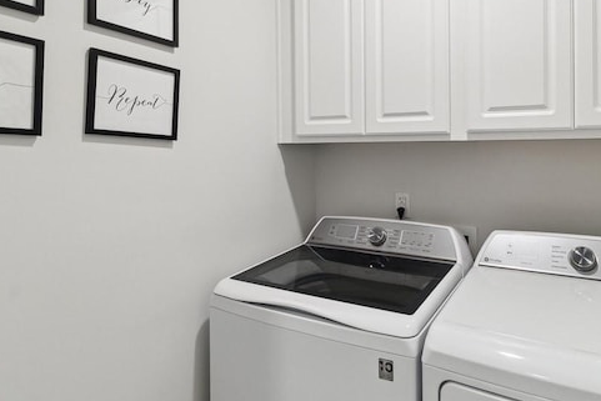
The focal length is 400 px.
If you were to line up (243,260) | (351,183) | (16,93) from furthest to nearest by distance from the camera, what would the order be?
(351,183) > (243,260) > (16,93)

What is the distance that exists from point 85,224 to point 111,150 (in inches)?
8.3

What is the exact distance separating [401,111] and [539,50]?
1.58ft

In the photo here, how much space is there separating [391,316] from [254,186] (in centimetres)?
82

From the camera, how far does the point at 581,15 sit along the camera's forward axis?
115cm

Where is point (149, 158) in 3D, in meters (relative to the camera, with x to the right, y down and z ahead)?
(-0.45, -0.13, 1.23)

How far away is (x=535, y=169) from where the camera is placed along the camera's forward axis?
5.06ft

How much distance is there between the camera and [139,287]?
4.02 ft

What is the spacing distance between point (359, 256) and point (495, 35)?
94 cm

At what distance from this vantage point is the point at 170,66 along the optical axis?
1.27 m

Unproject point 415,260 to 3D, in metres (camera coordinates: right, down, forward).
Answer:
(0.45, 0.23, 1.52)

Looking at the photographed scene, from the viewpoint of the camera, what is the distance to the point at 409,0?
55.6 inches

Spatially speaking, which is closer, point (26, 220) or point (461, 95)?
point (26, 220)

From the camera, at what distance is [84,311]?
3.61 feet

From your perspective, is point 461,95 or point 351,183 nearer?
point 461,95

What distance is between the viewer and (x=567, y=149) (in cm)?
147

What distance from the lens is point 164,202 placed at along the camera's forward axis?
1.28m

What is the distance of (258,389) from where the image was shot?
4.14 feet

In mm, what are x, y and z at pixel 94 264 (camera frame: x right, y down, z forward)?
(-552, 170, 1114)

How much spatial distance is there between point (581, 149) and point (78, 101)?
5.54 feet

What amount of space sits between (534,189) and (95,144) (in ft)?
5.12

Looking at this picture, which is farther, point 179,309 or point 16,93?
point 179,309

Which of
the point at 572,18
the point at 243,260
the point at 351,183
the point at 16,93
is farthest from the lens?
the point at 351,183
